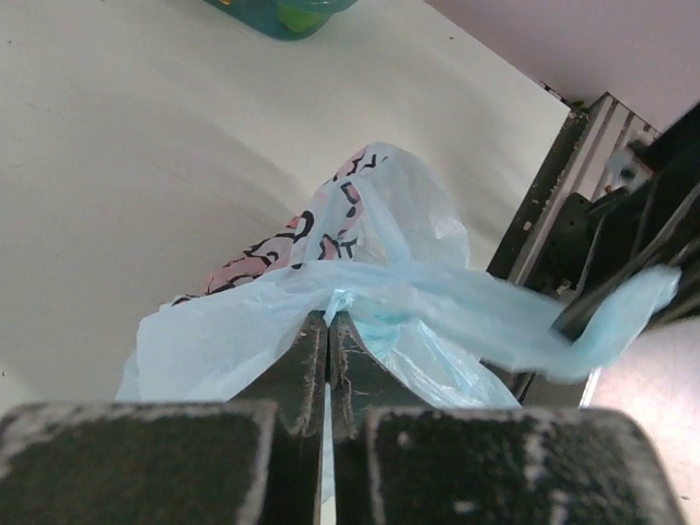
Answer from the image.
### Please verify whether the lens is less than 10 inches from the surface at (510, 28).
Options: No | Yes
No

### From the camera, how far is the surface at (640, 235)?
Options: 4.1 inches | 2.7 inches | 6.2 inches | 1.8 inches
6.2 inches

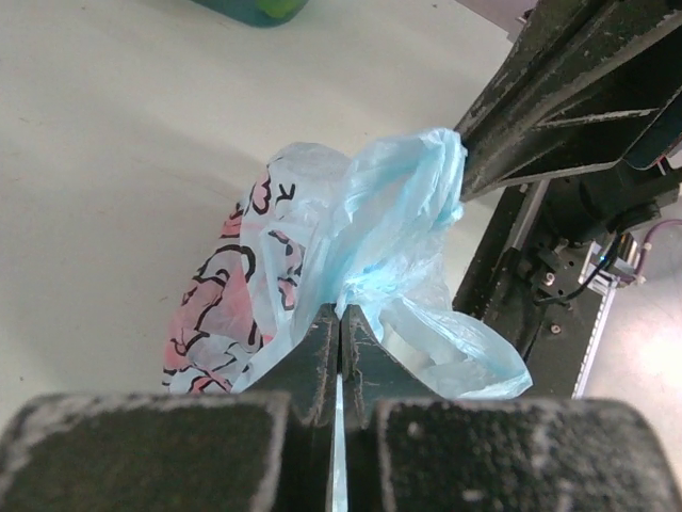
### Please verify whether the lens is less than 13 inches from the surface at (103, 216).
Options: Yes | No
No

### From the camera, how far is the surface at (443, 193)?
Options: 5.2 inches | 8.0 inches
5.2 inches

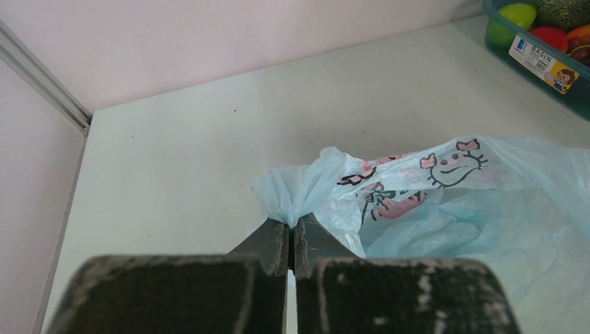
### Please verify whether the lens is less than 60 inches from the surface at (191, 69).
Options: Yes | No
Yes

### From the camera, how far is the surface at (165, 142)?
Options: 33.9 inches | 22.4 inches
22.4 inches

